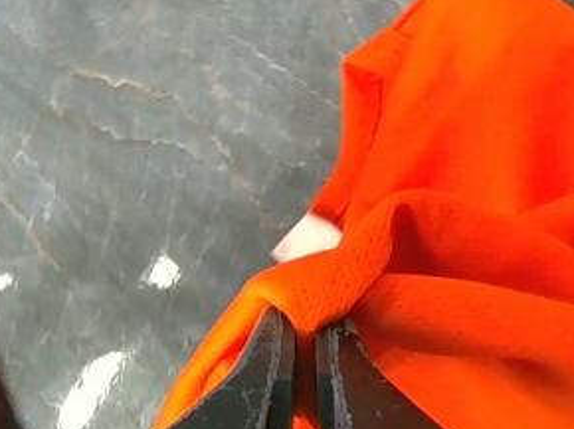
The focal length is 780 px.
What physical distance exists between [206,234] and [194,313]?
0.034 meters

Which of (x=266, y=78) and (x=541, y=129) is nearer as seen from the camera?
(x=541, y=129)

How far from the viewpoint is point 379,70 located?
24.8 centimetres

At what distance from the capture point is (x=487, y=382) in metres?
0.183

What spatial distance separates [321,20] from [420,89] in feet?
0.164

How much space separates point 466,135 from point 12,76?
247 mm

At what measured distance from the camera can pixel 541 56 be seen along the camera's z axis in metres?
0.213

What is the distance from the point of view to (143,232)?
332 mm

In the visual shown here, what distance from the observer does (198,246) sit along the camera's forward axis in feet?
1.025

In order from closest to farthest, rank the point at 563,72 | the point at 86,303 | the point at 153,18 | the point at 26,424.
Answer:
the point at 563,72 → the point at 153,18 → the point at 86,303 → the point at 26,424

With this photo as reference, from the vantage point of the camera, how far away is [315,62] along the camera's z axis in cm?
26.9

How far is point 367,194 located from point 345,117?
0.029m

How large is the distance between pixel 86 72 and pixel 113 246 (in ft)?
0.257

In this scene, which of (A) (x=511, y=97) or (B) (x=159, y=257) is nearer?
(A) (x=511, y=97)

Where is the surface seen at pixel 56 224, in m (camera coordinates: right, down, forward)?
(-0.109, 0.005, 0.371)

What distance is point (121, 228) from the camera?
1.117 ft

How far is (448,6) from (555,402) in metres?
0.119

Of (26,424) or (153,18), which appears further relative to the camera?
(26,424)

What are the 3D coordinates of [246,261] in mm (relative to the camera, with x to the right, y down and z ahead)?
(-15, 18, 297)

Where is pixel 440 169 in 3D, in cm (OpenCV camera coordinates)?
(4.6, -1.4, 23.0)

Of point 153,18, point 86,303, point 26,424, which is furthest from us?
point 26,424

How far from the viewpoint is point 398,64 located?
0.245 meters

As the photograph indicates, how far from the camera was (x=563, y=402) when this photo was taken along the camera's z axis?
0.590ft
